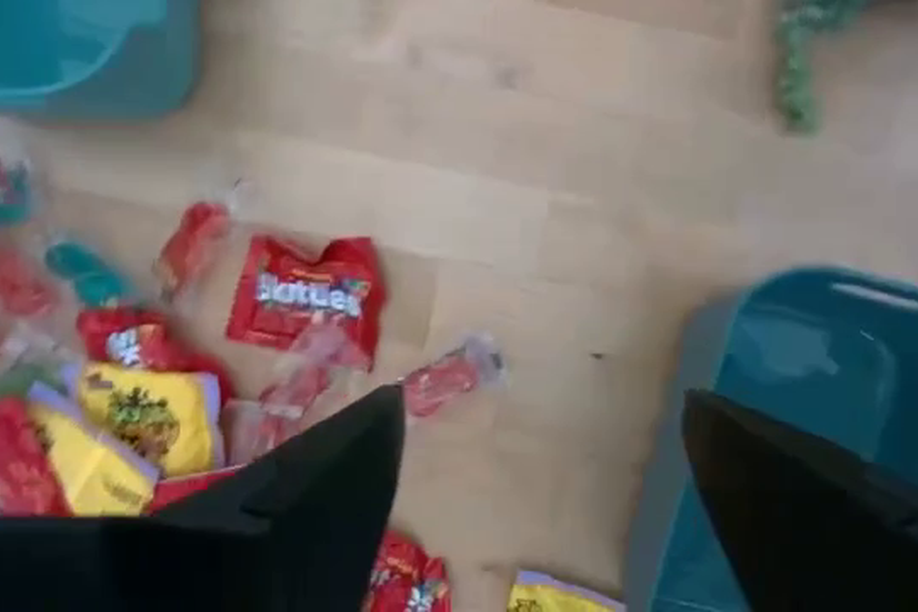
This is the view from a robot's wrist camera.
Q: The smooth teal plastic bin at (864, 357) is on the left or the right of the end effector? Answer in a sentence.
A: To center on the smooth teal plastic bin at (864, 357), the arm must translate right.
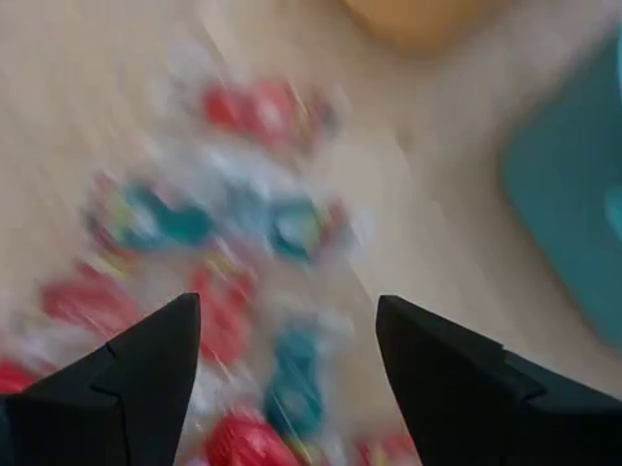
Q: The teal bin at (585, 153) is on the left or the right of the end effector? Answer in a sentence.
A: To center on the teal bin, the arm must translate right.
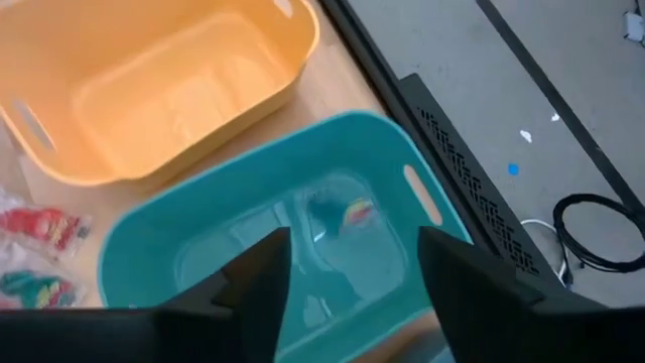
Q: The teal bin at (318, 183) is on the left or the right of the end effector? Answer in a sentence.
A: To center on the teal bin, the arm must translate left.
